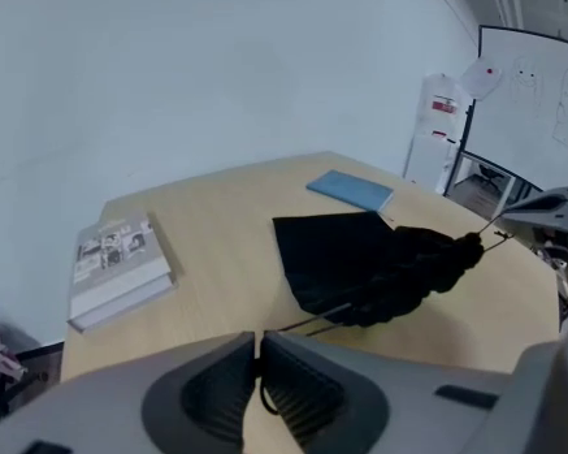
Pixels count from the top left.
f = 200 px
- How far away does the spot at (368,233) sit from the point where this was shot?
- 14.9 inches
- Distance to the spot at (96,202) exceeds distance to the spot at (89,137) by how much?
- 3.5 inches
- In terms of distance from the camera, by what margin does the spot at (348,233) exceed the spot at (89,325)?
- 7.9 inches
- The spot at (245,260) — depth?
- 12.4 inches
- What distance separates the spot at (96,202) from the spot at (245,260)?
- 23.5 inches
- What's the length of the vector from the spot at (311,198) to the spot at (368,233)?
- 7.2 inches
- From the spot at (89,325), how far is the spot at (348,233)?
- 18.3 inches
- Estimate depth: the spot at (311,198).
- 20.1 inches
